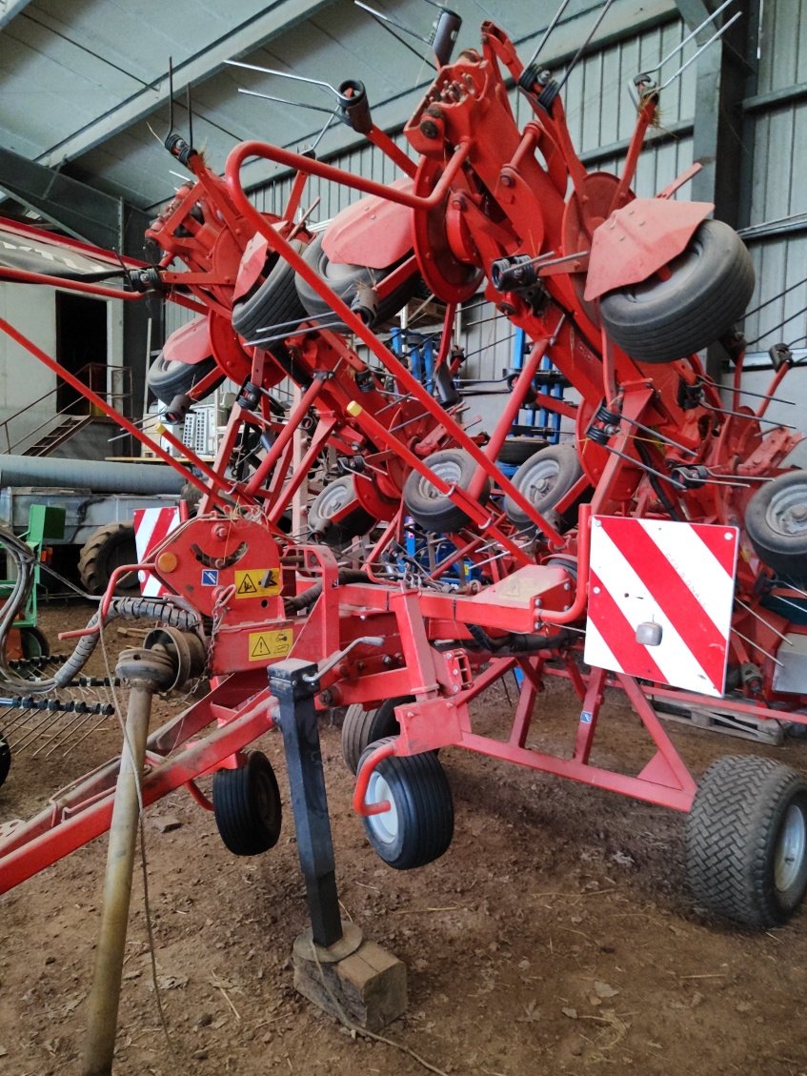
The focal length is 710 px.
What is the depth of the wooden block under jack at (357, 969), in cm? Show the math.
Opposite edges: (298, 937), (401, 1016)
Real size ≈ 33.1 cm
Size in the image = √((401 − 298)² + (1016 − 937)²) = 130 px
Depth = focal length × real size ÷ size in the image = 710 × 33.1 ÷ 130 = 180.8 cm
